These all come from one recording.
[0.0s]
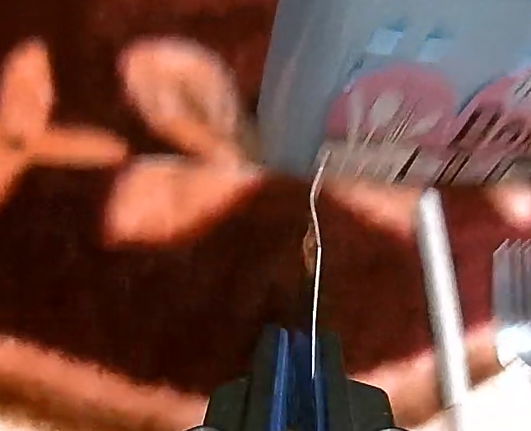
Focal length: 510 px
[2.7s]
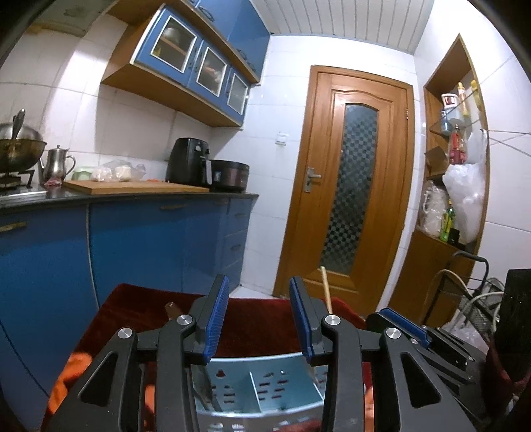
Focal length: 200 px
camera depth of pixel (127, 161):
94.3 cm
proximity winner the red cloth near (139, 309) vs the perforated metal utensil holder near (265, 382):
the perforated metal utensil holder
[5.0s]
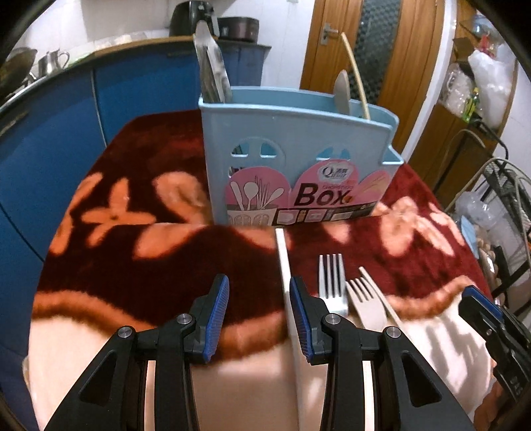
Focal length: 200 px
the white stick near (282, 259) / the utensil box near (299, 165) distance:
7.1 cm
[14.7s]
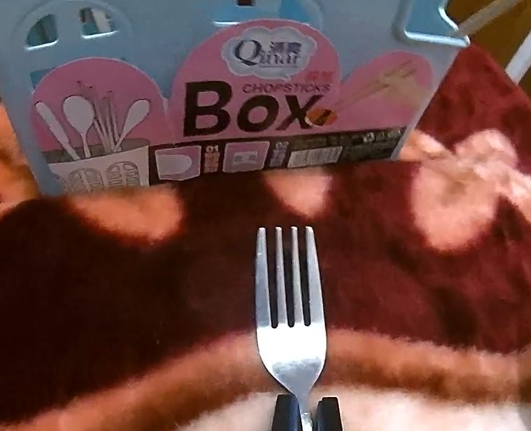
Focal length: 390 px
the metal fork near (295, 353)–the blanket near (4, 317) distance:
10.6 cm
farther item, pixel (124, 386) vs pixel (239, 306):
pixel (239, 306)
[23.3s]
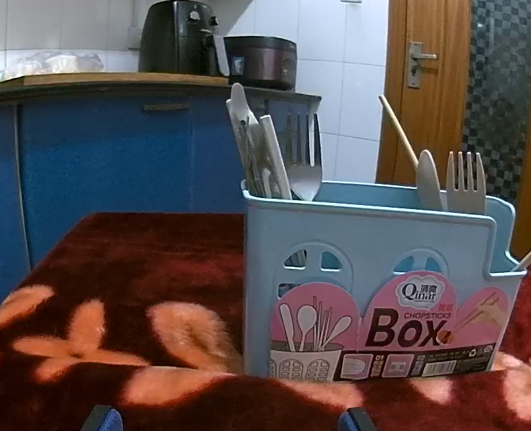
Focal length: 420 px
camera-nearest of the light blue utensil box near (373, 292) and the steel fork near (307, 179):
the light blue utensil box
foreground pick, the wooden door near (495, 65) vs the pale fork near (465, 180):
the pale fork
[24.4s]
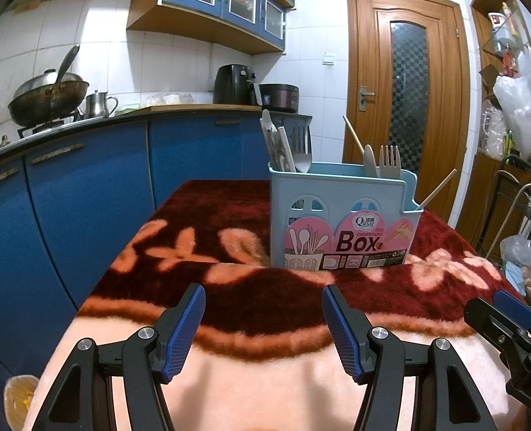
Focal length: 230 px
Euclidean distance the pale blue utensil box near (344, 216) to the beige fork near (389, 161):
8.6 cm
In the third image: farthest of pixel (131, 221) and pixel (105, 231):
pixel (131, 221)
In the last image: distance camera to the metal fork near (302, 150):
25.7 cm
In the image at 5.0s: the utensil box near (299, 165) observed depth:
14.3 cm
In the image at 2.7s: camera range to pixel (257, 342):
32.5 cm
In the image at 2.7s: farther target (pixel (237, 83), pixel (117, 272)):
pixel (237, 83)
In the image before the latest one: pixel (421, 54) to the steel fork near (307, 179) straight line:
140.9 cm
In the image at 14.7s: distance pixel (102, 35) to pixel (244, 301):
10.2 cm
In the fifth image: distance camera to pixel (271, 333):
23.2 cm
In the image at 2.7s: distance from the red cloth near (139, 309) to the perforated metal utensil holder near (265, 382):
28.7 cm
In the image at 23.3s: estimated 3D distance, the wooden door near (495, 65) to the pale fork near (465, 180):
139.3 cm
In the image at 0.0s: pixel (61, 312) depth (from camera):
15.8 cm
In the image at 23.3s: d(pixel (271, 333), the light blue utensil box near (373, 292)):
6.3 cm
